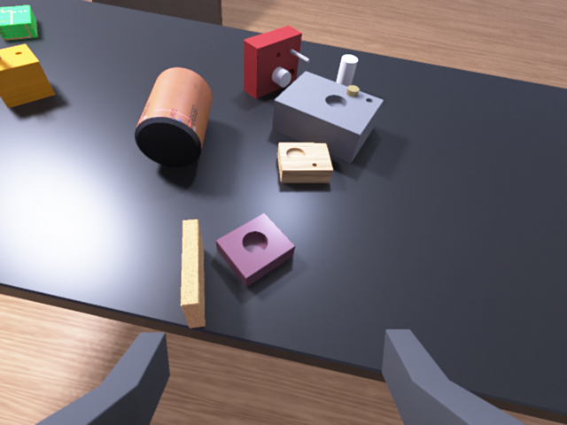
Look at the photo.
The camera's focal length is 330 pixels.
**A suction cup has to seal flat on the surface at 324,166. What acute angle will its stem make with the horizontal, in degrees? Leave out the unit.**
87

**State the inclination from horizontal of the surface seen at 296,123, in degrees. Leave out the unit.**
90

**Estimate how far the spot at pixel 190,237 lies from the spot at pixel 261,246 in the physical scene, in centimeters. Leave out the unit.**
7.9

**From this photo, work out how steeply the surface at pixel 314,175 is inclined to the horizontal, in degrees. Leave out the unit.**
90

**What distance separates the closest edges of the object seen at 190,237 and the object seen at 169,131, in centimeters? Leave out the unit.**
11.3

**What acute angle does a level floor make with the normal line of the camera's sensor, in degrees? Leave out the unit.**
52

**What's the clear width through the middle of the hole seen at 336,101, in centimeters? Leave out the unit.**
3.0

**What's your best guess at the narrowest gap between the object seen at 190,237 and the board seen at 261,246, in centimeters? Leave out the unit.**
1.3

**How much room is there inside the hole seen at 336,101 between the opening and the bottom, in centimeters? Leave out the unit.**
1.0

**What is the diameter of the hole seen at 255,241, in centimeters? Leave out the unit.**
2.6

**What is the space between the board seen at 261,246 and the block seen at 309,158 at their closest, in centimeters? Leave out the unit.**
6.6

